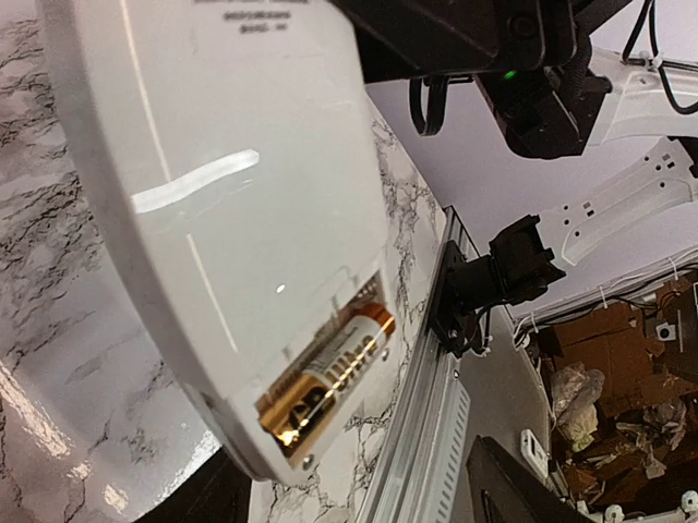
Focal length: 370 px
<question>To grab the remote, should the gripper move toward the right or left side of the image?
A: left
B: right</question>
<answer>A</answer>
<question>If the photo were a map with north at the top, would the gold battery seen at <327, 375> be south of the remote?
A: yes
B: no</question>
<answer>A</answer>
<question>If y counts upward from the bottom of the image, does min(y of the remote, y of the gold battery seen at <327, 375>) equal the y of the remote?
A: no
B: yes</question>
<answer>A</answer>
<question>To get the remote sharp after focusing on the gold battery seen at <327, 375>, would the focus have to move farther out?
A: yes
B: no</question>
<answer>B</answer>
